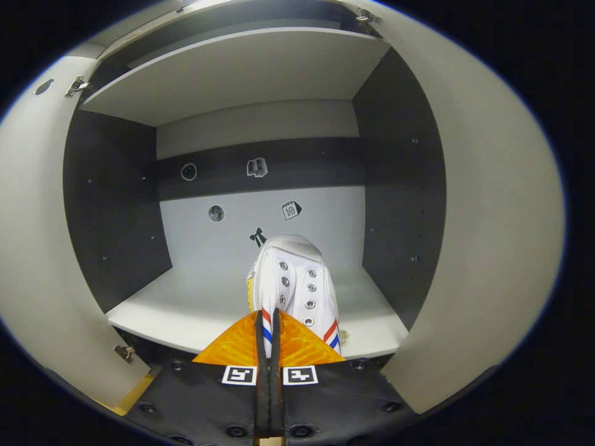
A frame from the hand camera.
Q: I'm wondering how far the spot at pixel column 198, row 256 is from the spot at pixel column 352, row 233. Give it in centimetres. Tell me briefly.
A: That's roughly 37.1cm.
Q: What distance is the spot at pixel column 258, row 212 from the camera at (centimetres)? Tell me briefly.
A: Maybe 41.3cm.
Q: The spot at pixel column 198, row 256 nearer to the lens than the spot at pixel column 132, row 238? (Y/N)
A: N
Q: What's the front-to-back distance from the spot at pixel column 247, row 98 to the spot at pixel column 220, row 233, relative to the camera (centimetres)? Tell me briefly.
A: Just about 9.9cm.
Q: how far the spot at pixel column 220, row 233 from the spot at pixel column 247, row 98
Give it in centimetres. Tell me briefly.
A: Around 34.6cm, point to point.
